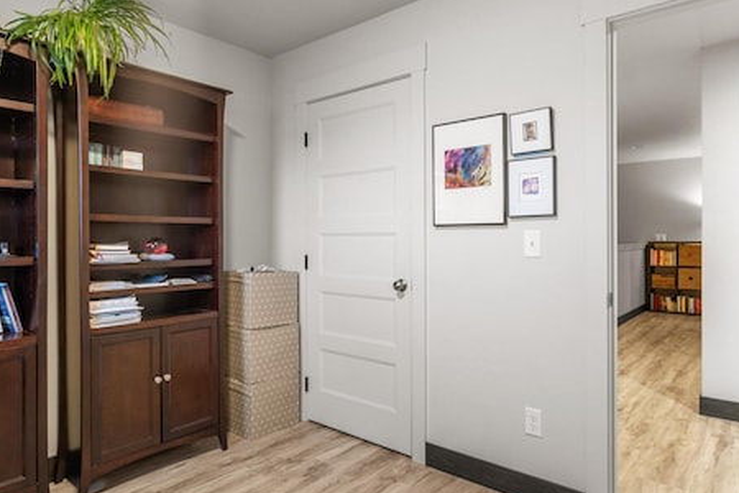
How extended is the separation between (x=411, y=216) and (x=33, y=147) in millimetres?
1847

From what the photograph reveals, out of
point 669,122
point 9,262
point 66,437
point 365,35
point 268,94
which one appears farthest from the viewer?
point 669,122

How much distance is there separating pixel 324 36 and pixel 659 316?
275 inches

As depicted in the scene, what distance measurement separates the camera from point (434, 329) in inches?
107

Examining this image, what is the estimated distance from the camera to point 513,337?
7.88 ft

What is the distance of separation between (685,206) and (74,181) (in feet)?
29.6

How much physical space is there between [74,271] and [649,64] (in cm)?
418

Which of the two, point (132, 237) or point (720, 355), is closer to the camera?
point (132, 237)

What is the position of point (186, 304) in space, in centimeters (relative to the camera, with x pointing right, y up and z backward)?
(-113, -36, -308)

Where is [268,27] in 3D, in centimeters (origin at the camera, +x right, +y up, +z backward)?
(-63, 136, -307)

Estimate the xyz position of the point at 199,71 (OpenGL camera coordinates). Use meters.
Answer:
(-1.10, 1.13, -3.18)

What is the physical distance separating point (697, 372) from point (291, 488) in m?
3.88

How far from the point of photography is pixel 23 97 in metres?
2.28

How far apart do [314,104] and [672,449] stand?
301 centimetres

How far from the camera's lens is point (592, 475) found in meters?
2.16

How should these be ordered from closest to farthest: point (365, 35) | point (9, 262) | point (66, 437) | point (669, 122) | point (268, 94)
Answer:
1. point (9, 262)
2. point (66, 437)
3. point (365, 35)
4. point (268, 94)
5. point (669, 122)

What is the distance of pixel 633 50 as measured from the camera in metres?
3.54

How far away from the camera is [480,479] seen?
252 cm

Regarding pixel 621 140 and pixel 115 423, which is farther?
pixel 621 140

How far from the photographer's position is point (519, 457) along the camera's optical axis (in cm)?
240

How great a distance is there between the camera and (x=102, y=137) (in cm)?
271

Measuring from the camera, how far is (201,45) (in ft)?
10.4

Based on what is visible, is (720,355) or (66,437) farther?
(720,355)
